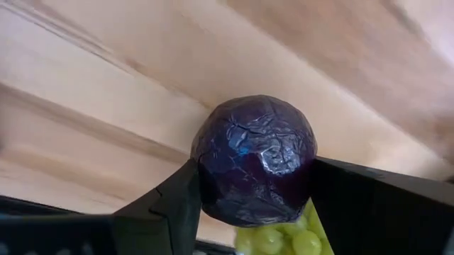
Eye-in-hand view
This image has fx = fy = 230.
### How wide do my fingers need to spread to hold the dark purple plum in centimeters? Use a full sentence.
The width across the dark purple plum works out to 4.8 centimeters.

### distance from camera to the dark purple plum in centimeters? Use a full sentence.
The dark purple plum sits 8.4 centimeters from the camera.

